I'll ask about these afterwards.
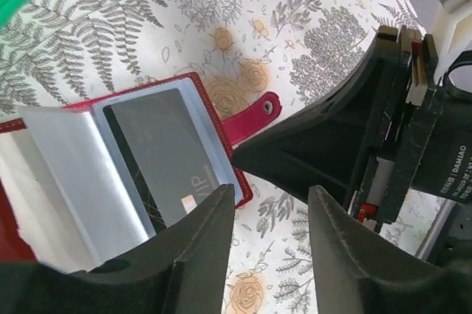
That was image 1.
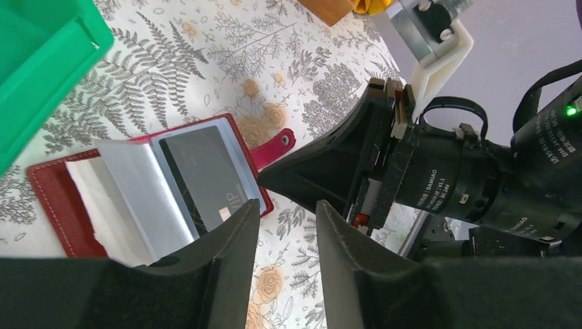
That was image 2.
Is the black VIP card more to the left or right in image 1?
left

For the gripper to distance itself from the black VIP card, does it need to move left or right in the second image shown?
right

